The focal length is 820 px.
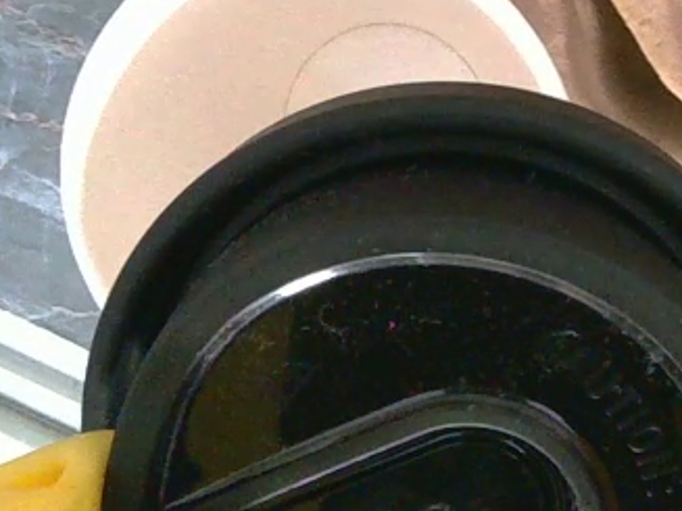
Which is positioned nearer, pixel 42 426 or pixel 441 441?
pixel 441 441

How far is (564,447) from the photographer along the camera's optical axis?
81 millimetres

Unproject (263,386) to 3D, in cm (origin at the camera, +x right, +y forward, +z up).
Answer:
(-0.7, 8.6, -1.3)

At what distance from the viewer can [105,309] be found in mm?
101

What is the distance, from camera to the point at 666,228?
0.088 m

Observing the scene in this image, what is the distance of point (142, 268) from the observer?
0.099m

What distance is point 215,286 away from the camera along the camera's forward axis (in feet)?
0.269

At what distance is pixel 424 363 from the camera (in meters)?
0.083

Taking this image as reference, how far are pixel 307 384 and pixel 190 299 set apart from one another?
0.57 inches

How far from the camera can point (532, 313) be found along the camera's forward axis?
0.079 metres

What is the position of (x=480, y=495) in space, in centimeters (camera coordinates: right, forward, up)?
(1.5, 8.8, -2.5)

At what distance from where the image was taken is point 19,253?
0.272m

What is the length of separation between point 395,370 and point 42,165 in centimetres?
20.8

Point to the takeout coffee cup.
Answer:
(259,74)

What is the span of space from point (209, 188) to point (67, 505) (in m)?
0.035

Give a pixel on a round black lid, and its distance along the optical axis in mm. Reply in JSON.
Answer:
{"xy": [436, 366], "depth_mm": 83}

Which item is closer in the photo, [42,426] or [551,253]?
[551,253]

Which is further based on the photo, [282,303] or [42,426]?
[42,426]

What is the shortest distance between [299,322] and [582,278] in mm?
28
